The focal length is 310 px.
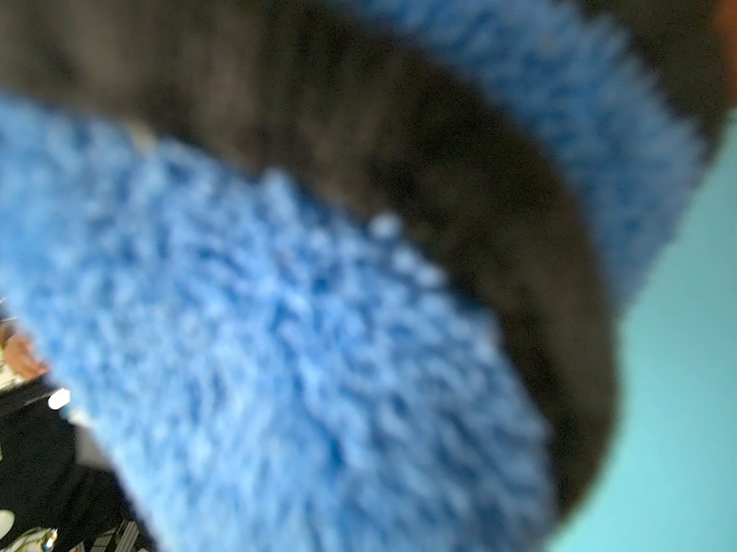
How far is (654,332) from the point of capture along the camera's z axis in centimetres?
18.9

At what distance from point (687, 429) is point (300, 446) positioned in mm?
231

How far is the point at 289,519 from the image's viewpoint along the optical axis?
0.06 metres

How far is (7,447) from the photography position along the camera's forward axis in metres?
0.63

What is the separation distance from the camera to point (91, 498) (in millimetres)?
743

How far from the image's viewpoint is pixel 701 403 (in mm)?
184

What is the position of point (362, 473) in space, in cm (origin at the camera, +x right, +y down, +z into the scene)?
(-0.1, 3.3, 5.6)

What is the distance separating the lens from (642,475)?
7.93 inches

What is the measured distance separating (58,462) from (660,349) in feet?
3.73

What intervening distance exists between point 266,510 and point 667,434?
0.761 feet

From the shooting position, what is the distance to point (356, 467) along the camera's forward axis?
0.06 metres

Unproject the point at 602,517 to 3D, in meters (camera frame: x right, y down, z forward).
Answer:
(0.146, 0.143, 0.215)

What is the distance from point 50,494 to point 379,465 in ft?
3.59

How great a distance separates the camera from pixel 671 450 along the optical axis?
193 mm

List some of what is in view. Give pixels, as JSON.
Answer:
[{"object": "cloth", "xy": [267, 335]}]
